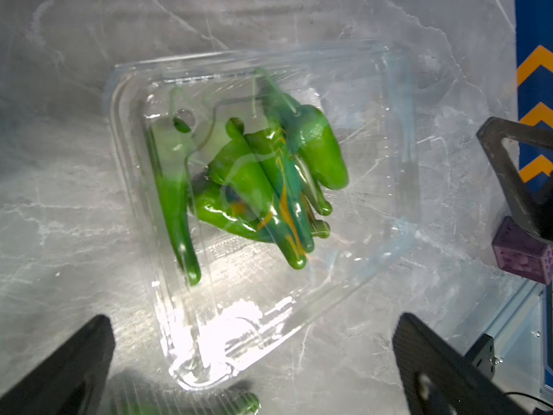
lateral and vertical TCP move to the pepper near (312,141) (m; count left and down as positive): -0.029, -0.030
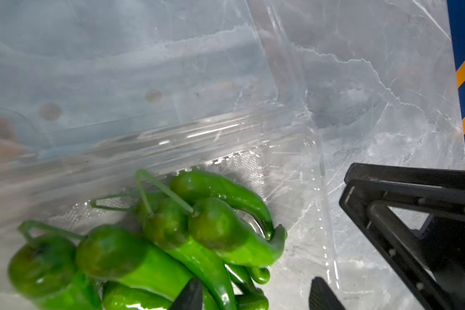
lateral and vertical TCP move to the container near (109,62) (m; positive means left and down): +0.088, -0.072
